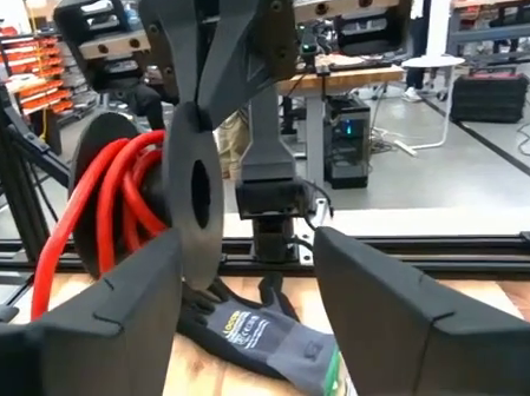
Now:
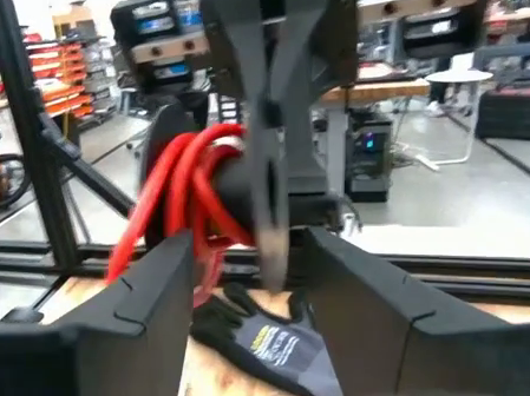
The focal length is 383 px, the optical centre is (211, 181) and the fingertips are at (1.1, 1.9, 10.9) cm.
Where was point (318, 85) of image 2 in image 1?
[253, 85]
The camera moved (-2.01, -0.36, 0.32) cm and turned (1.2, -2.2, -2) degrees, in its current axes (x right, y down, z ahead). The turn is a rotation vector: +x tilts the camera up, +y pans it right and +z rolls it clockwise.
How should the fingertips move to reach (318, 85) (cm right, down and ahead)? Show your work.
In image 1: (253, 85)
Lens distortion: small
With the camera's turn undone = (253, 85) rotated by (-1.2, 2.2, 2) degrees = (271, 95)
Parallax in x = 271 - 318 = -47 px
Pixels from centre = 271 - 211 = 60 px
Depth = (focal length * move right - pixels from centre * move ahead) / parallax = (383 * (-2.01) - 60 * 0.32) / (-47) = (-769.83 - 19.2) / (-47) = -789.03 / (-47) = 16.8 cm
Right of the camera = (x - centre x) * depth / focal length = (318 - 211) * 16.8 / 383 = 4.7 cm
Down from the camera = (y - centre y) * depth / focal length = (85 - 181) * 16.8 / 383 = -4.2 cm
Offset = (right, down, depth) - fingertips = (4.7, -4.2, 16.8) - (1.1, 1.9, 10.9) = (3.6, -6.1, 5.9) cm
Between the fingers? no
